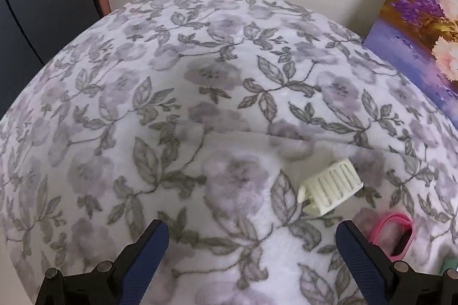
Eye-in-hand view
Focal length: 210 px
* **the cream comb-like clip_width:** 30 mm
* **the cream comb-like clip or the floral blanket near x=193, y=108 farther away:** the floral blanket
